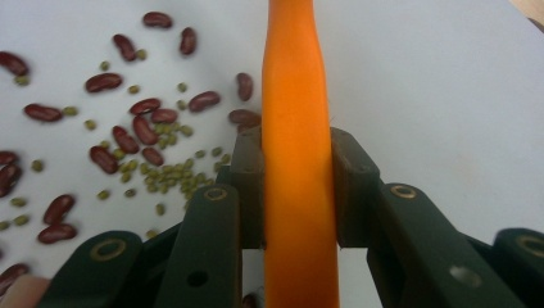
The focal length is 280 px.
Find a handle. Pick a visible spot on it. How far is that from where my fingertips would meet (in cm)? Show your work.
Where the fingertips would meet: pixel (293, 175), depth ~ 11.2 cm
Handle: pixel (291, 96), depth ~ 8.3 cm
Ahead = object depth - fingertip depth = 8.3 - 11.2 = -2.9 cm
Right of the fingertips ~ -0.3 cm
Down from the fingertips ~ -2.5 cm
Distance = sqrt(ahead**2 + right**2 + down**2) = sqrt((-2.9)**2 + (-0.3)**2 + (-2.5)**2) = 3.8 cm
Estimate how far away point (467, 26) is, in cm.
19.7
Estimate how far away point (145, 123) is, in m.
0.140
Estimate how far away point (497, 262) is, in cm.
6.0
